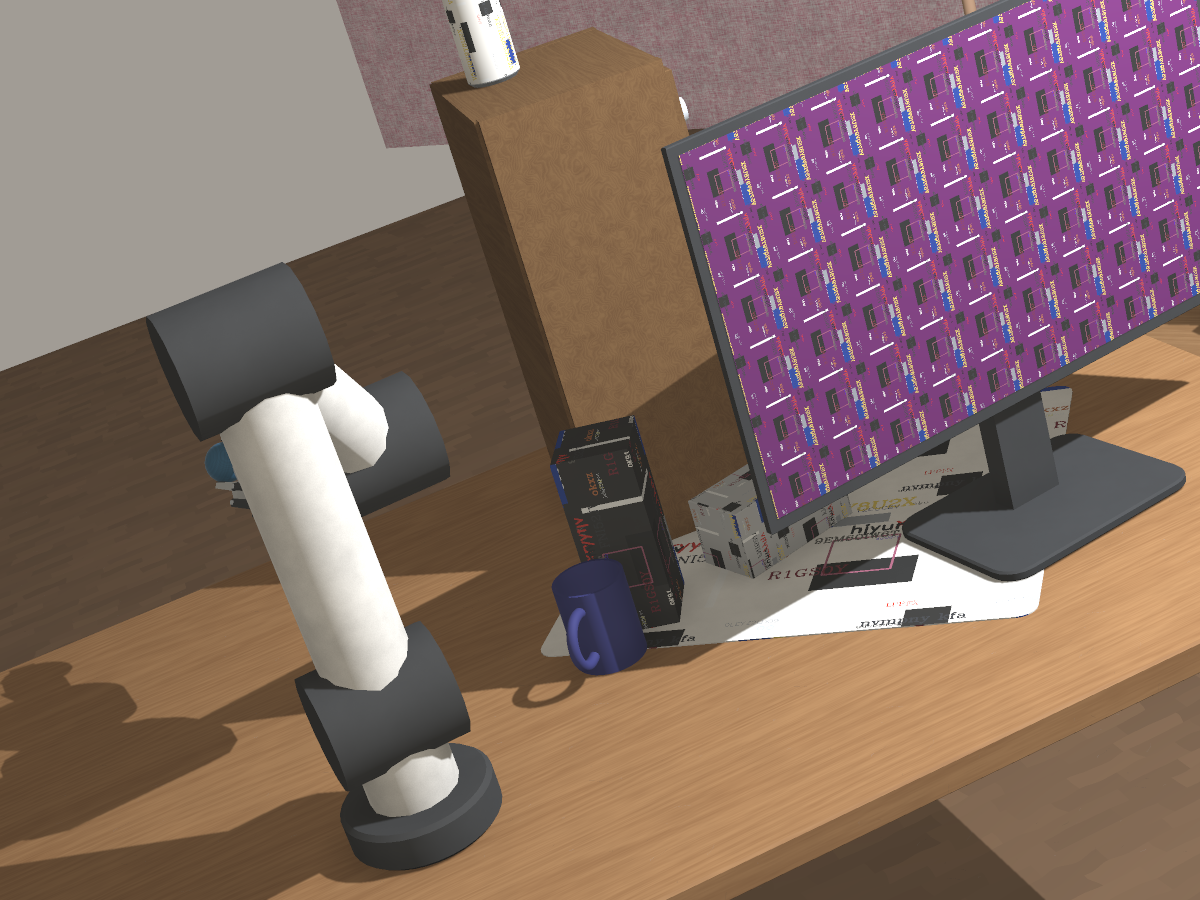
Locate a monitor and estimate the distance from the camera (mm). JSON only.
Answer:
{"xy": [954, 264], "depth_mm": 1574}

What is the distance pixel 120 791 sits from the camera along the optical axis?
1.705 m

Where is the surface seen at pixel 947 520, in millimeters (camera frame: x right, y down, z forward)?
(320, 65, 1703)

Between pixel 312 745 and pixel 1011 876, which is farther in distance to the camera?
pixel 1011 876

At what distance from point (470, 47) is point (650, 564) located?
52.7 cm

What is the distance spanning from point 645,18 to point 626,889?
509.2cm

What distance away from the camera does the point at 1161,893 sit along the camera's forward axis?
230.8cm

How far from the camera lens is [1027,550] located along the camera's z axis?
1.615m

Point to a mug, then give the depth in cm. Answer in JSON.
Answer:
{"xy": [599, 617], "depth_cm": 162.2}

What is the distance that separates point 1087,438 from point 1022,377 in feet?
0.551

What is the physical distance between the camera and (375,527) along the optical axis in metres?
2.082

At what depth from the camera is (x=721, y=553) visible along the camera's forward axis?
1.751 metres

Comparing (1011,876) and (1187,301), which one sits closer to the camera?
(1187,301)

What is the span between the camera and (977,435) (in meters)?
1.864

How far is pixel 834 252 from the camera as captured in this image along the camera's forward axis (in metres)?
1.512

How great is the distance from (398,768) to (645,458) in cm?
39.9

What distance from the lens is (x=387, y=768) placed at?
4.747 ft

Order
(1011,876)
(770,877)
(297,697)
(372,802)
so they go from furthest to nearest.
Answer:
(1011,876), (297,697), (372,802), (770,877)

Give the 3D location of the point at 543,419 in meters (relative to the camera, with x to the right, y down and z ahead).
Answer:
(-0.060, -0.033, 1.975)
